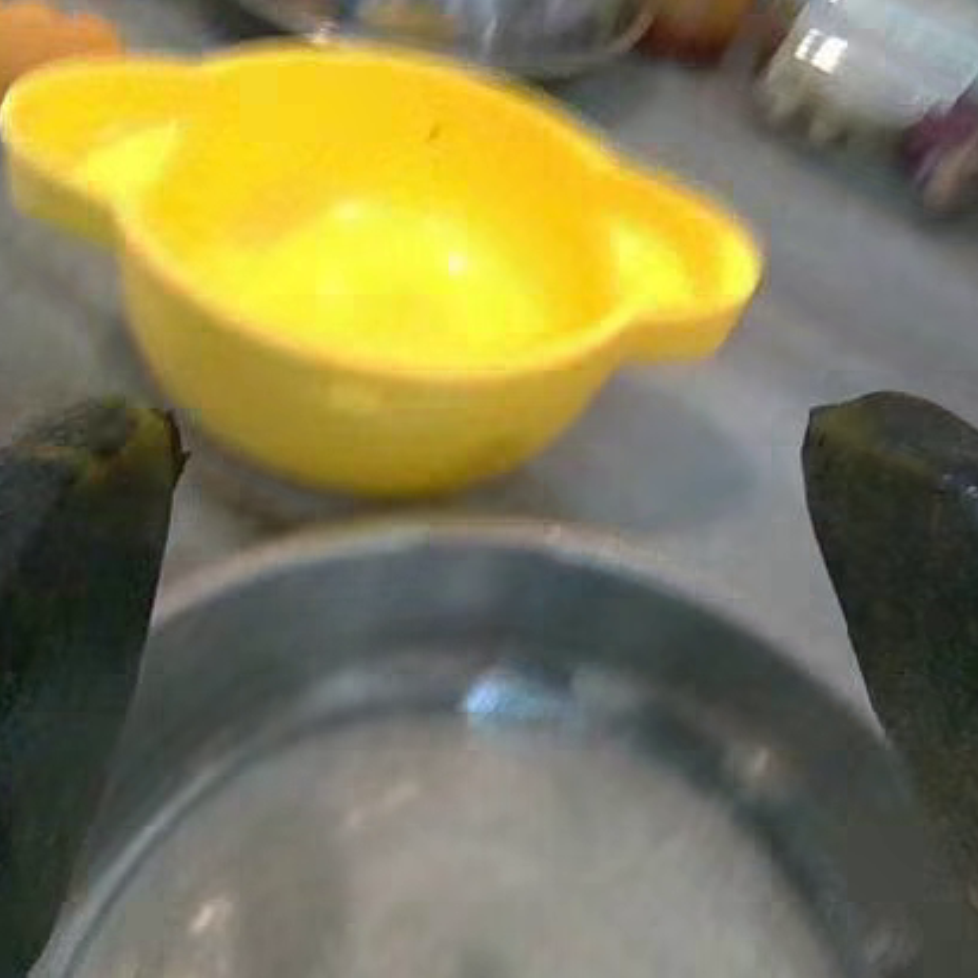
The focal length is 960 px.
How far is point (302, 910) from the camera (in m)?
0.139
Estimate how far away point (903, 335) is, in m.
0.279
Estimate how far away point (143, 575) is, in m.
0.089
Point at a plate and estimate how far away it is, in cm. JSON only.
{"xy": [471, 786], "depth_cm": 15.6}
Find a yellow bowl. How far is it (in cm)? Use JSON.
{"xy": [383, 302], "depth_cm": 21.5}
